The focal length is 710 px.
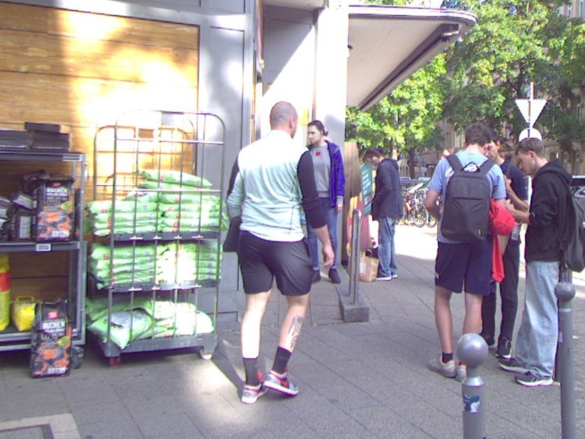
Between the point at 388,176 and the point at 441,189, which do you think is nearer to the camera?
the point at 441,189

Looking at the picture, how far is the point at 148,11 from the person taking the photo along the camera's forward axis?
18.3 feet

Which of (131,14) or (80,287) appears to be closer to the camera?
(80,287)

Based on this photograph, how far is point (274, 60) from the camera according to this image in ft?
30.7

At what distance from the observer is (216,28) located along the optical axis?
5838mm

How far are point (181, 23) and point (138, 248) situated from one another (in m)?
1.93

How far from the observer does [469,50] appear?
4455cm

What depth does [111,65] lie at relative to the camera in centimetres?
553

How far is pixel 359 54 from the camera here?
13008 mm

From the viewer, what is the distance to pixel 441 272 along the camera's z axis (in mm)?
5139

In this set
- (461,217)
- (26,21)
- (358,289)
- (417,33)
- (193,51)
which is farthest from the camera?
(417,33)

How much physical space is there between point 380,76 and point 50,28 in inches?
448

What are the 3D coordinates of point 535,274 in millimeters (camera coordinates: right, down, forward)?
(1750, 379, 5063)

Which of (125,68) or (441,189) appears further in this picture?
(125,68)

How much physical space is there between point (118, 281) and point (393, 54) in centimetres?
933

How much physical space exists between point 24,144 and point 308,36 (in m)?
5.36

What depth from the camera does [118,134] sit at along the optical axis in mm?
4720

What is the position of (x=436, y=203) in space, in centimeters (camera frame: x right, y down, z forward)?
(103, -11, 502)

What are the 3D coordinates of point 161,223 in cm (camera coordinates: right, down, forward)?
(-90, 2, 491)

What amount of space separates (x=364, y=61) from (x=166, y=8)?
8684 millimetres

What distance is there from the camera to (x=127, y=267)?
4.89 m

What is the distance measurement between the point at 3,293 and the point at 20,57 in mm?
1668

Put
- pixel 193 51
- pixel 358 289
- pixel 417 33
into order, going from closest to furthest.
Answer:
pixel 193 51, pixel 358 289, pixel 417 33
